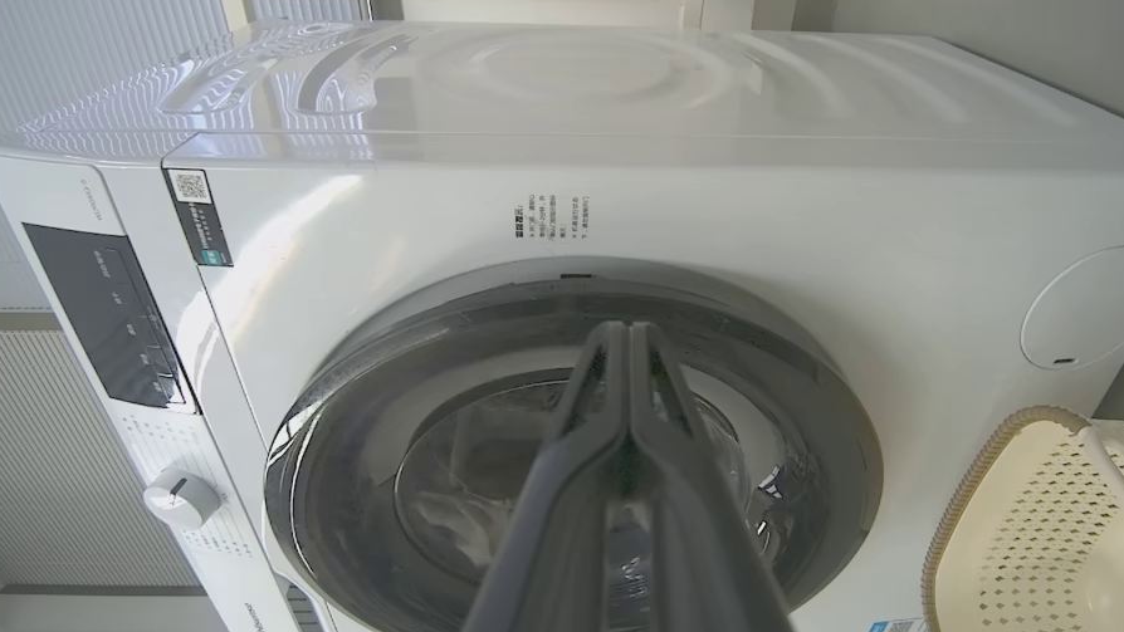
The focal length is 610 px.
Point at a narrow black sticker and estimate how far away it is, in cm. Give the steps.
Location: (187, 180)
Endpoints: (183, 170), (213, 266)
Size in pixels = √((213 - 183)² + (266 - 170)²) = 101 px
Actual size ≈ 6.4 cm
Distance = focal length · actual size / size in pixels = 610 · 6.4 / 101 = 38.7 cm
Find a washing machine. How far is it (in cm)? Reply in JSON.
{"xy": [343, 217], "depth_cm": 37.1}
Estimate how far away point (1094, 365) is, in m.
0.446
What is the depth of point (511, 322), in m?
0.363
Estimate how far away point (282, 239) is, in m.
0.379
